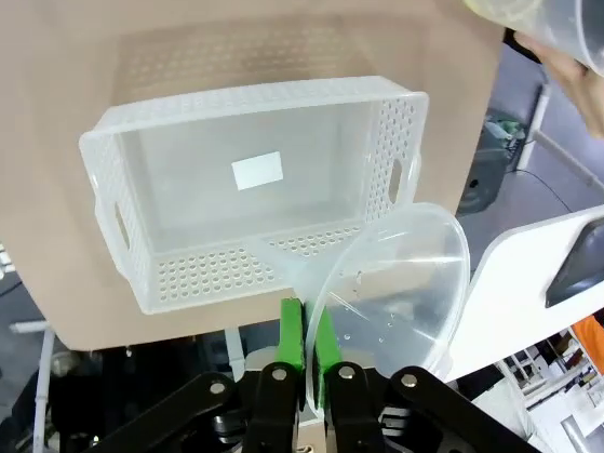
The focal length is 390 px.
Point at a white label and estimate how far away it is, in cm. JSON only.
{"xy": [259, 170], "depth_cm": 40.6}
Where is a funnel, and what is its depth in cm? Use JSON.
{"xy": [391, 285], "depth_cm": 17.7}
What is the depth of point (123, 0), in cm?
26.2
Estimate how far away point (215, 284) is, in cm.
41.4
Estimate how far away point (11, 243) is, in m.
0.365
